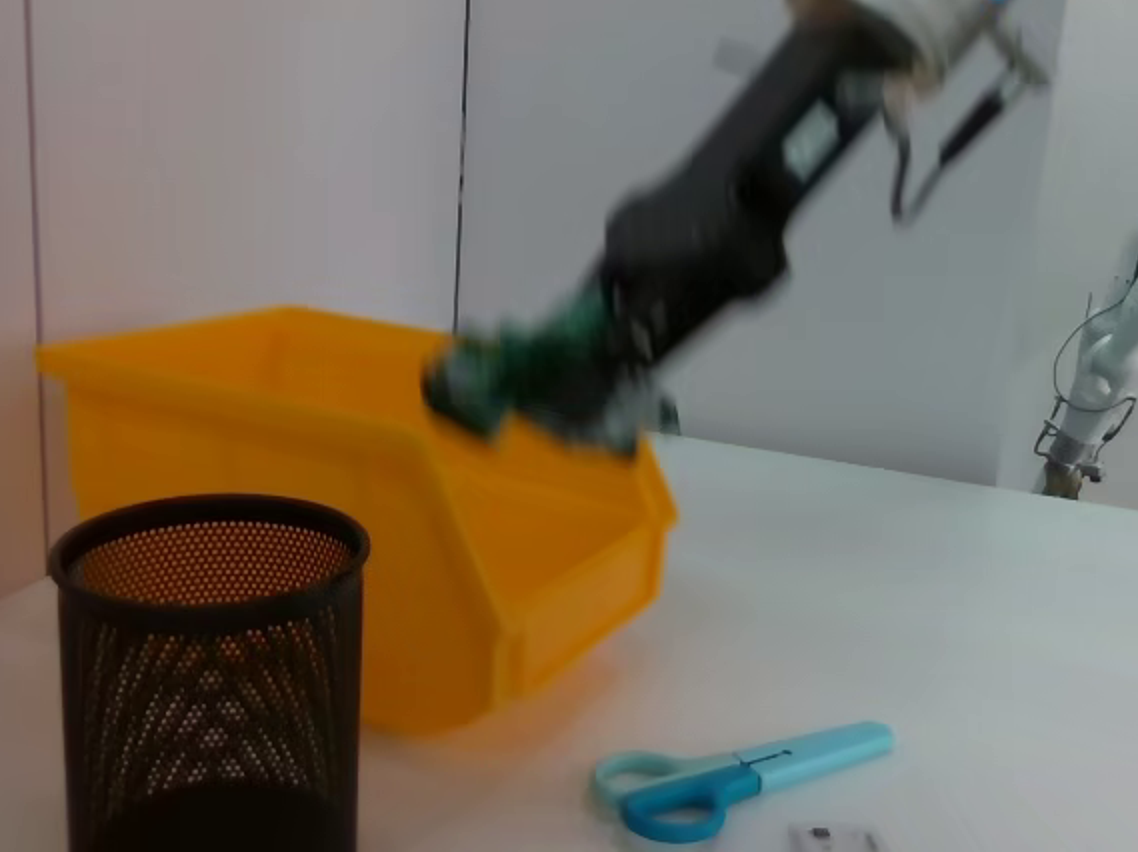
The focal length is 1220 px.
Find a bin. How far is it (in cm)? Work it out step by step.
Location: (291, 453)
Endpoints: (47, 345), (606, 635)
Apparent size = sqrt((606 - 47)**2 + (635 - 345)**2) = 630 px
Physical size ~ 24.1 cm
Distance from the camera = focal length * physical size / apparent size = 1220 * 24.1 / 630 = 46.7 cm
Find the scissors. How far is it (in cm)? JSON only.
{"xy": [741, 777], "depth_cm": 40.9}
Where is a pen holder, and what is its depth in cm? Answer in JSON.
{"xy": [207, 673], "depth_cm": 30.4}
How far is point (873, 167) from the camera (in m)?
0.802
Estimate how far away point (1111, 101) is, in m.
2.152
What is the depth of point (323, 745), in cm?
33.1
